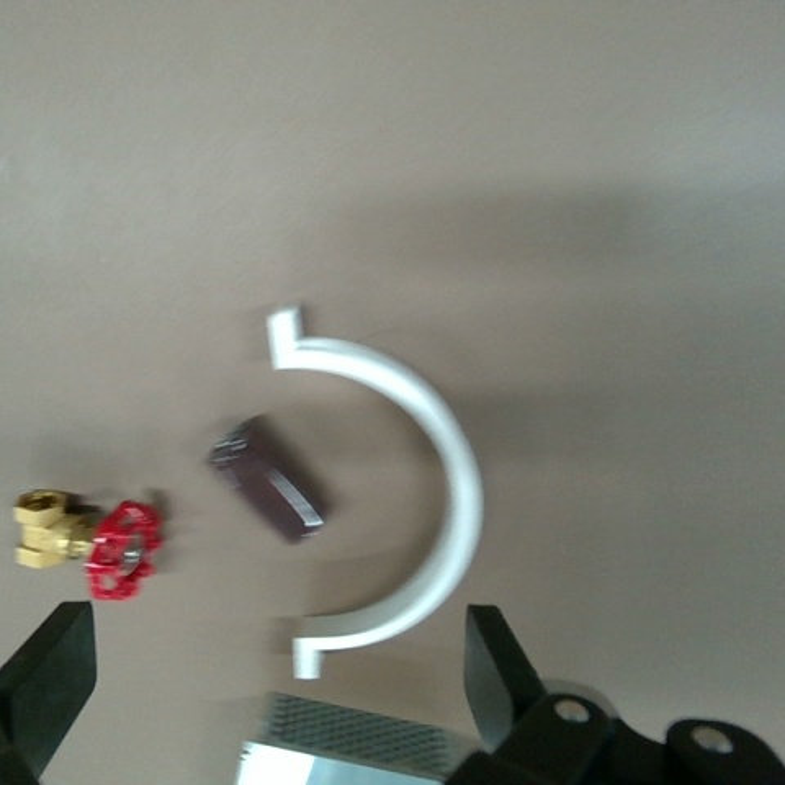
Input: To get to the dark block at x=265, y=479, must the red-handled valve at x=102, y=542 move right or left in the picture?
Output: Right.
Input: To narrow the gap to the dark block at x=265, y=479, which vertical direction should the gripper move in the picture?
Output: Up.
